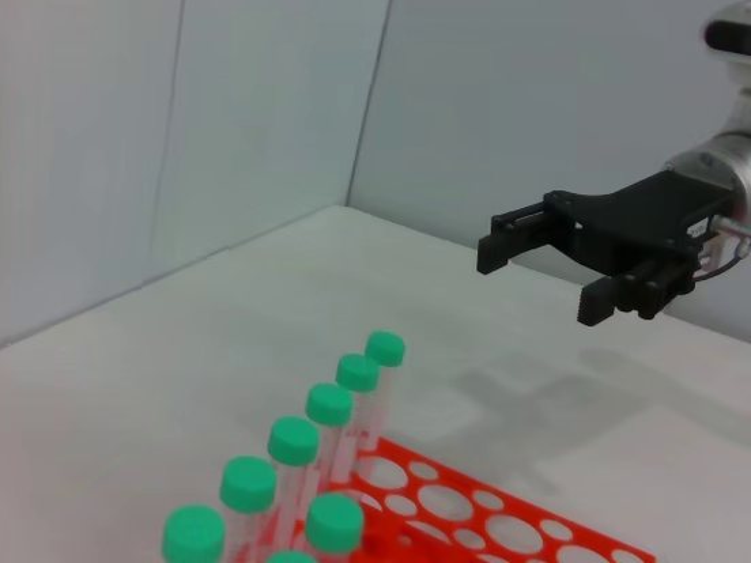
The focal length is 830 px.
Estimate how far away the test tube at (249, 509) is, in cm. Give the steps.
Real span ~ 1.7 cm
Edge pixels: (225, 509), (270, 509)
Span in the image = 270 - 225 = 45 px
Distance from the camera = focal length * real span / span in the image = 830 * 1.7 / 45 = 31.4 cm
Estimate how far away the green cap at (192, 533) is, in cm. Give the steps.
Real span ~ 2.0 cm
Edge pixels: (163, 533), (223, 533)
Span in the image = 223 - 163 = 60 px
Distance from the camera = focal length * real span / span in the image = 830 * 2.0 / 60 = 27.7 cm
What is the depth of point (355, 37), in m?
0.881
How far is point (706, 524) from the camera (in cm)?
54.0
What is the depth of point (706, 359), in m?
0.791
